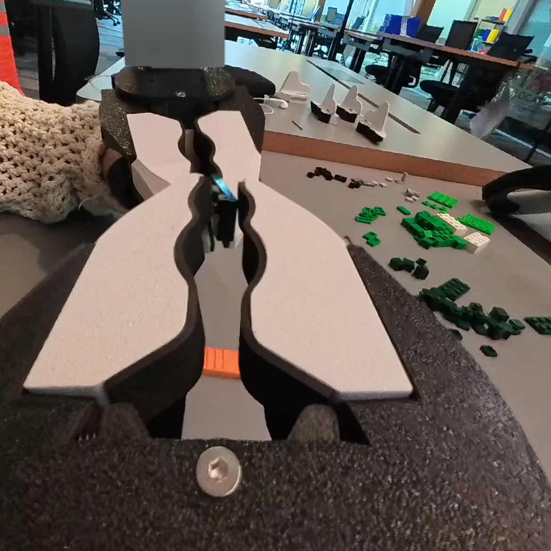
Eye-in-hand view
| the spot at (x=59, y=173) vs the spot at (x=94, y=405) farther | spot at (x=59, y=173) |
| the spot at (x=515, y=6)-the spot at (x=323, y=156) closer to camera | spot at (x=323, y=156) |
| the spot at (x=492, y=184) camera depth (metres) | 0.541 |
| camera range to the spot at (x=301, y=279) (metres) | 0.087 |
| the spot at (x=318, y=325) distance to camera (metres) | 0.079 |
